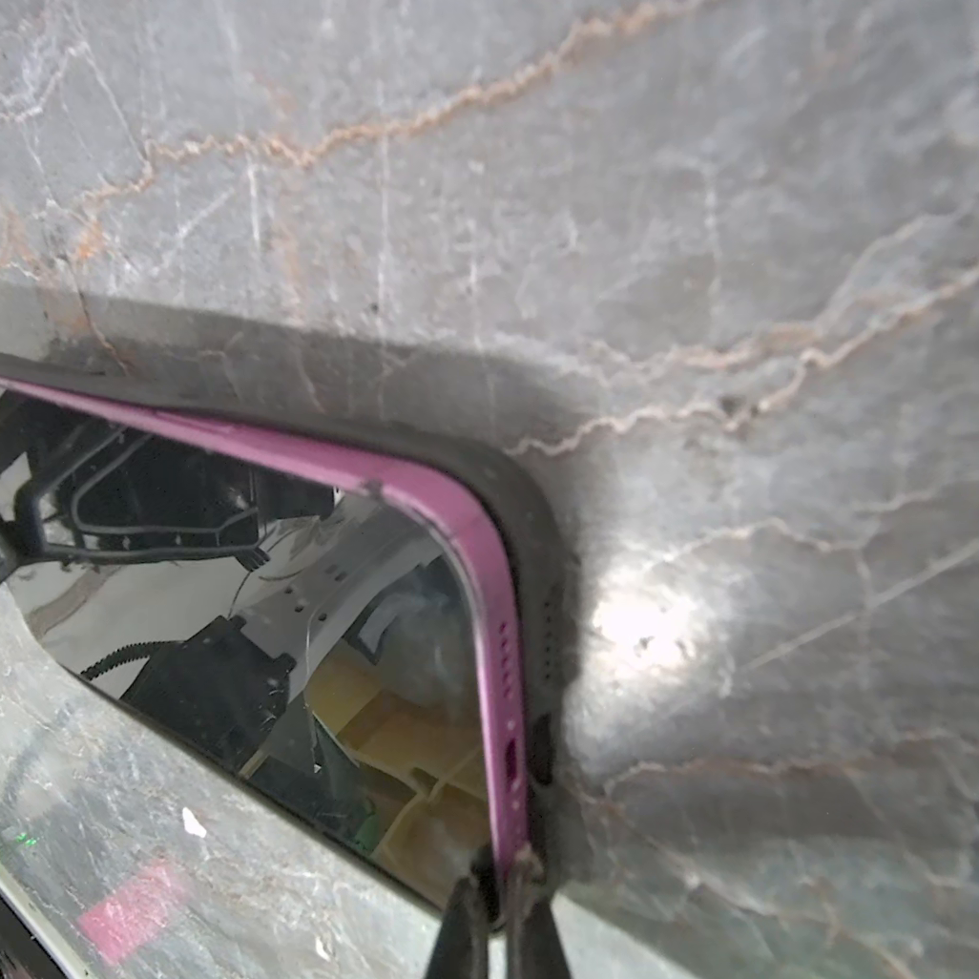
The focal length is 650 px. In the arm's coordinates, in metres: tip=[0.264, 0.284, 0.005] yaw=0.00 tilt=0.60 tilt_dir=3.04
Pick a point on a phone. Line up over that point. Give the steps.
Phone: pixel (305, 593)
Spot straight below the gripper: (528, 859)
Gap right in the image ≈ -0.036 m
Gap up in the image ≈ 0.038 m
Image right, in the arm's axes = (cos(yaw), sin(yaw)) = (cos(0.00), sin(0.00)) = (1.000, 0.000)
Image up, in the arm's axes = (-sin(yaw), cos(yaw)) = (0.000, 1.000)
Move = gap right * image right + gap up * image up = -0.036 * (1.000, 0.000) + 0.038 * (0.000, 1.000) = (-0.036, 0.038) m
New position = tip + move = (0.264, 0.284) + (-0.036, 0.038) = (0.228, 0.322) m
Length of the move = sqrt((-0.036)^2 + 0.038^2) = 0.052 m
Lined up before the move (within 0.02 m)? 0.052 >= 0.02, so no
